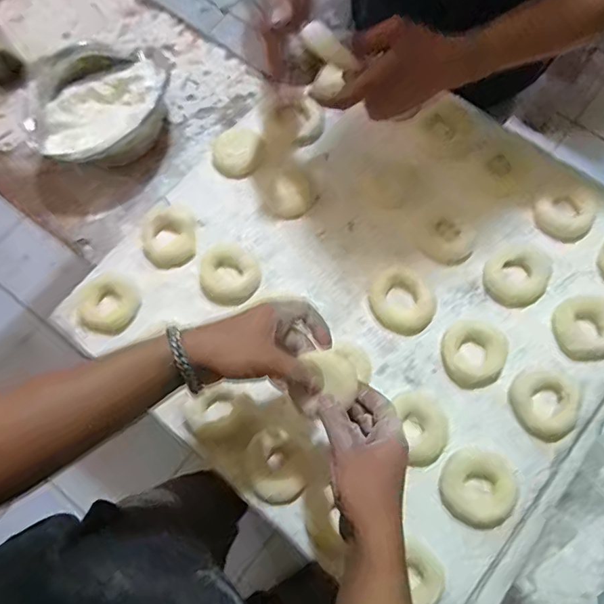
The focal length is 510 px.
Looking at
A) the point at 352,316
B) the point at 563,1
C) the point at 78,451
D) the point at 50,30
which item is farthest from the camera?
the point at 50,30

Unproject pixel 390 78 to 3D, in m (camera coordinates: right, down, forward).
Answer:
(0.092, -0.233, 0.537)

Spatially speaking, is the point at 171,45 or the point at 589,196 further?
the point at 171,45

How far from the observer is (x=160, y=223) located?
2.218ft

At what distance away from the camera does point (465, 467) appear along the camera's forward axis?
0.559m

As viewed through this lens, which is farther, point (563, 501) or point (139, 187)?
point (139, 187)

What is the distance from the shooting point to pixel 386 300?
2.059 ft

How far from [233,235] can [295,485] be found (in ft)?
1.046

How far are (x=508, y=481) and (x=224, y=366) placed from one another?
1.095ft

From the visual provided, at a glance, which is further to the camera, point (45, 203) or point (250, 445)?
point (45, 203)

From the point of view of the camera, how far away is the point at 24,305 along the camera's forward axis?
68.23 inches

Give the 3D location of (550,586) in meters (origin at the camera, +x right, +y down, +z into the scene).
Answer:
(0.278, 0.318, 0.574)

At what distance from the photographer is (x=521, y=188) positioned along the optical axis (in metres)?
0.658

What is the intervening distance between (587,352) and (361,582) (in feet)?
1.227

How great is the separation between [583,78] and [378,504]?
164.5 cm

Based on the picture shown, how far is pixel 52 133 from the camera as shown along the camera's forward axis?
2.408 ft

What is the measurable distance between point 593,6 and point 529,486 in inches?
19.35

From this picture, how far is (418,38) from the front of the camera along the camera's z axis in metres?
0.507

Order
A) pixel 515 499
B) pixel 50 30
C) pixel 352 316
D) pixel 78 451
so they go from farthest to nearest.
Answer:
pixel 50 30, pixel 352 316, pixel 515 499, pixel 78 451

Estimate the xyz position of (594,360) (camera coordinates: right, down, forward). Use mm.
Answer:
(338, 68, 595)

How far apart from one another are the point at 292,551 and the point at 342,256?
3.109 feet

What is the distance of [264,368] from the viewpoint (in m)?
0.461

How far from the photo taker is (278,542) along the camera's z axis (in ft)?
4.373
